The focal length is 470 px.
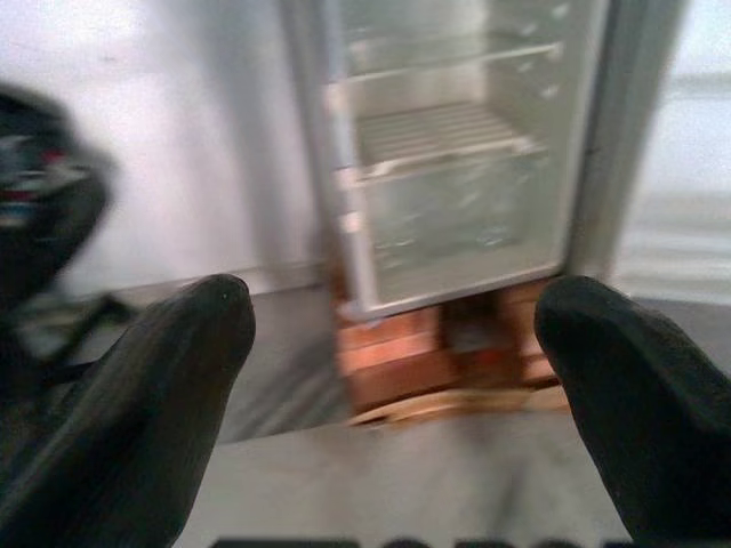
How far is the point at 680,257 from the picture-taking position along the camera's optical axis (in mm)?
770

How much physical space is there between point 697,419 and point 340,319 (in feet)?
3.02

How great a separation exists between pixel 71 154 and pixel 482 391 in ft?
3.47

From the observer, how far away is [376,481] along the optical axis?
0.89 metres

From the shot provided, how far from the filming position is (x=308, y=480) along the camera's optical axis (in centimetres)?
90.6

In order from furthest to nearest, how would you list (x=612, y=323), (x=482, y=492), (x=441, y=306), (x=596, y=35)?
(x=441, y=306) → (x=482, y=492) → (x=596, y=35) → (x=612, y=323)

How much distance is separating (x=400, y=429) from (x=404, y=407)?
0.187 feet

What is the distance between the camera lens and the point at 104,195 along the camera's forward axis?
0.98 metres

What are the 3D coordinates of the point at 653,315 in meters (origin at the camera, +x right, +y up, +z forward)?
(0.051, -0.007, 0.082)

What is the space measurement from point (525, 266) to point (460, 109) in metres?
0.37

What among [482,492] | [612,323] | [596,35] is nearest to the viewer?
[612,323]

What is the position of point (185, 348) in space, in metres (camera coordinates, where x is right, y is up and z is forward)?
(-0.029, -0.012, 0.073)

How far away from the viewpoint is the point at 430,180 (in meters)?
0.87

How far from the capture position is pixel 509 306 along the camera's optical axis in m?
0.95

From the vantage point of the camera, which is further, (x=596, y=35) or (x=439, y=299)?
(x=439, y=299)

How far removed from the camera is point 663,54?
59.7 cm

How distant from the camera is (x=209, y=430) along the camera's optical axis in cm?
8.5

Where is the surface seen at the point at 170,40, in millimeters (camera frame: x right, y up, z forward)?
(-407, 484, 956)

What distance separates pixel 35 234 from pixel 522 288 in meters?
0.93

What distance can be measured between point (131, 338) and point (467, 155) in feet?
2.75

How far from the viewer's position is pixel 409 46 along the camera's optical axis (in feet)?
3.17

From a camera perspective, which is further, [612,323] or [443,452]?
[443,452]

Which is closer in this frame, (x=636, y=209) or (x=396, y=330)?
(x=636, y=209)
